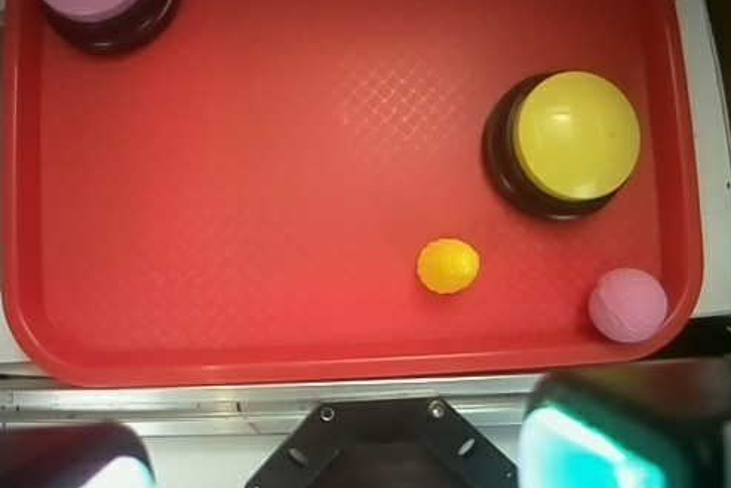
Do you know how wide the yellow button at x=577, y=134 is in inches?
3 in

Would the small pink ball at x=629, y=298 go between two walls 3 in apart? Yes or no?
yes

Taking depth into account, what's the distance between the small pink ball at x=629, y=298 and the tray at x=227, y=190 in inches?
10 in

